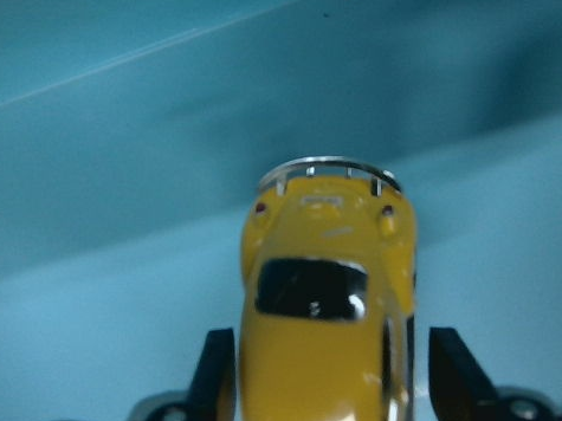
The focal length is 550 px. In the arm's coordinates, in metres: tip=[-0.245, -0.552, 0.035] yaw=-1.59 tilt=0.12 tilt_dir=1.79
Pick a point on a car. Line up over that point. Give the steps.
Car: at (328, 244)
Going straight down, the gripper lands at: (336, 316)
Gap right in the image: about 0.000 m
Gap up in the image: about 0.041 m
Image right, in the arm's axes = (cos(yaw), sin(yaw)) = (cos(-1.59), sin(-1.59)) = (-0.019, -1.000)
Image up, in the arm's axes = (-sin(yaw), cos(yaw)) = (1.000, -0.019)
Move = gap right * image right + gap up * image up = 0.000 * (-0.019, -1.000) + 0.041 * (1.000, -0.019) = (0.041, -0.001) m
Target = tip + move = (-0.245, -0.552) + (0.041, -0.001) = (-0.204, -0.553) m
Length of the move = sqrt(0.041^2 + (-0.001)^2) = 0.041 m
Lined up before the move (within 0.02 m)? 0.041 >= 0.02, so no
